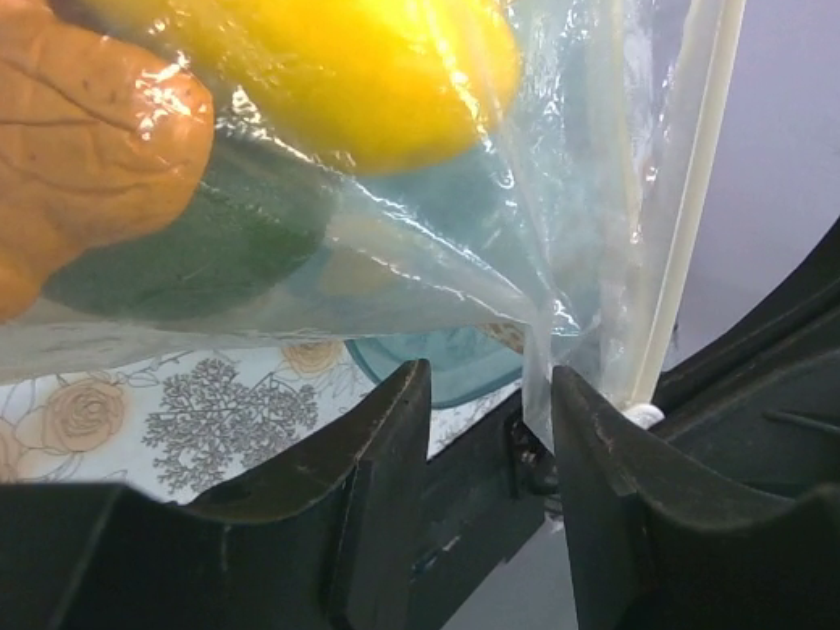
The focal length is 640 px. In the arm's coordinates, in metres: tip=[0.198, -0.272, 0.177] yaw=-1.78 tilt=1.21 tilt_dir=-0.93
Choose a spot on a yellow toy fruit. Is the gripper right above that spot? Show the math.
Yellow toy fruit: at (354, 25)
Spot straight below the gripper: (115, 328)
Offset right in the picture ≈ -0.035 m (measured parallel to the ground, though from here the point appears right of the landing spot)
Offset up in the picture ≈ 0.072 m
Picture right, in the arm's axes = (cos(yaw), sin(yaw)) = (cos(-1.78), sin(-1.78)) = (-0.208, -0.978)
Picture up, in the arm's axes = (-sin(yaw), cos(yaw)) = (0.978, -0.208)
Move = offset right * picture right + offset up * picture up = -0.035 * (-0.208, -0.978) + 0.072 * (0.978, -0.208) = (0.078, 0.019) m
New position = tip + move = (0.198, -0.272) + (0.078, 0.019) = (0.276, -0.253) m
Length of the move = sqrt(0.078^2 + 0.019^2) = 0.080 m
Lined up (within 0.02 m)? 0.080 >= 0.02, so no
